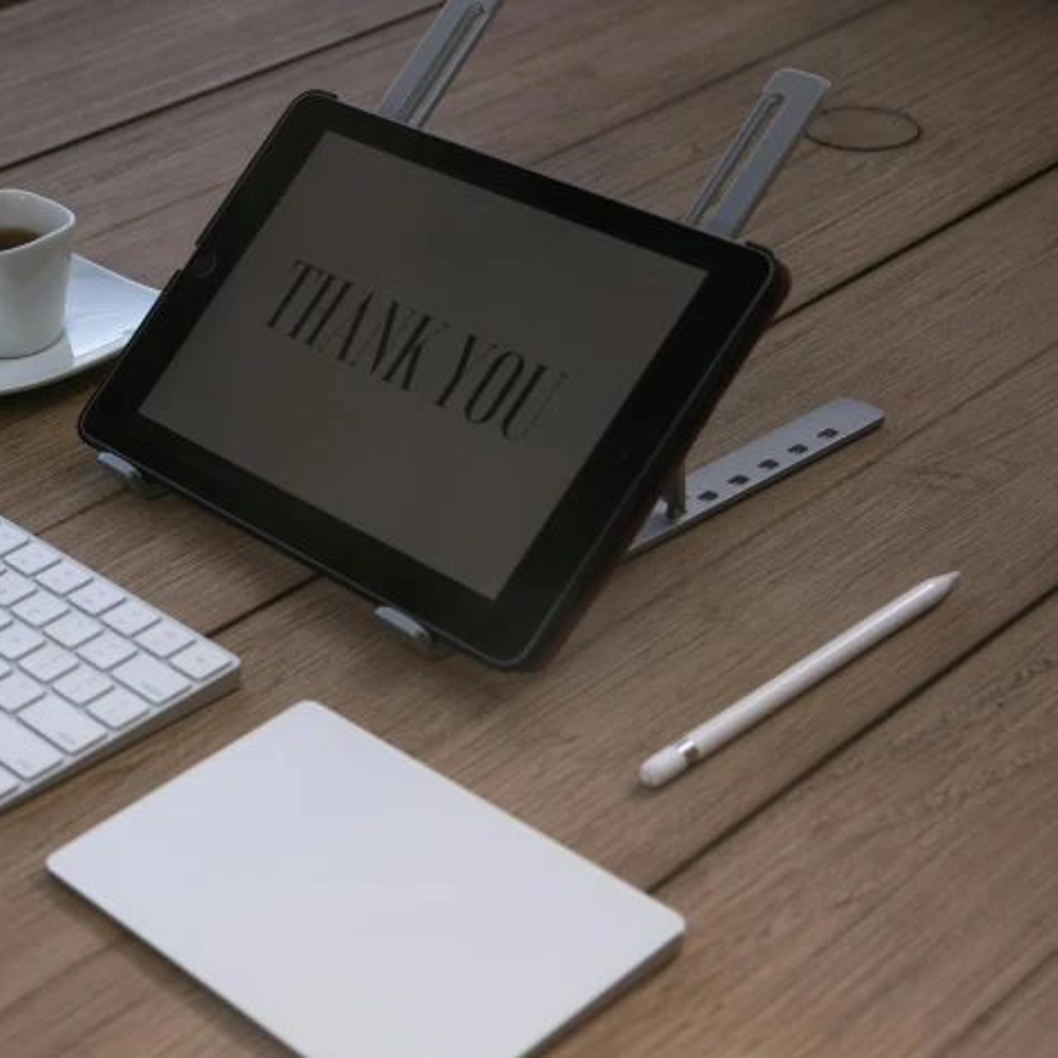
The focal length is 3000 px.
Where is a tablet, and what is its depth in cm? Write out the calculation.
Position in the image: (436, 369)
Opposite edges: (128, 349), (717, 396)
Span in pixels = √((717 − 128)² + (396 − 349)²) = 591 px
Real span ≈ 24.0 cm
Distance from the camera = focal length × real span / span in pixels = 3000 × 24.0 / 591 = 121.8 cm
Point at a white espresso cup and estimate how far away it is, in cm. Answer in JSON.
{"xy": [1, 277], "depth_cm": 133.5}
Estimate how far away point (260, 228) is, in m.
1.290
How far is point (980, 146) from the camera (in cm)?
157.9
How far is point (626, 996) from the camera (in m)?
1.022
